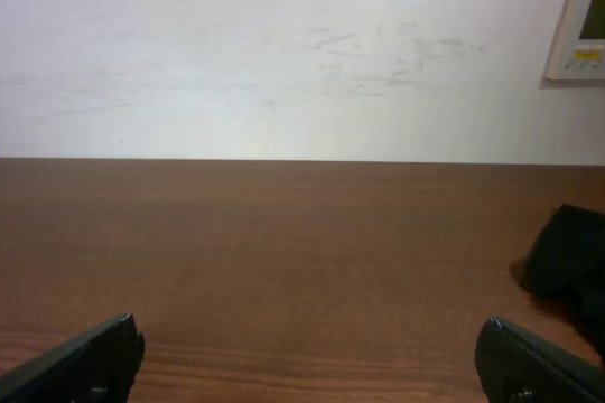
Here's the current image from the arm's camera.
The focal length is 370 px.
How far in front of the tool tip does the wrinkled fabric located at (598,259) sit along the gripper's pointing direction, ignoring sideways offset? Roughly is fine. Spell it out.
twenty-one centimetres

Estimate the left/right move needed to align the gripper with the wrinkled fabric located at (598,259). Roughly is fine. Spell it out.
right by twenty-six centimetres

